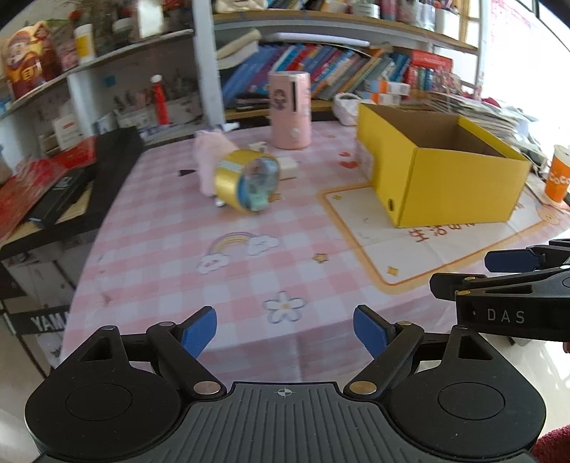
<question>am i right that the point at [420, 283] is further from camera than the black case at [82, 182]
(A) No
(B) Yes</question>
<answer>A</answer>
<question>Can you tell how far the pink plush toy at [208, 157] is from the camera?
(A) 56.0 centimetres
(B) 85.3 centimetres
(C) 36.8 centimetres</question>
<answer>C</answer>
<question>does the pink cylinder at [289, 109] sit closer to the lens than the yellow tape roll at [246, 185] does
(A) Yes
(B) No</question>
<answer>B</answer>
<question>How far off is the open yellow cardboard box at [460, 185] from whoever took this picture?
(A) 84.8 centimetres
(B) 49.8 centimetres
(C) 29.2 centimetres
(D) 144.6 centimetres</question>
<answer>C</answer>
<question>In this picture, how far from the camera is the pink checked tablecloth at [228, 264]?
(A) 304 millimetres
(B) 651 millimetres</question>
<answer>A</answer>
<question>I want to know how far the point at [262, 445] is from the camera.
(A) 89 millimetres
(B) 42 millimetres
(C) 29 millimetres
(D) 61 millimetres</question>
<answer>B</answer>
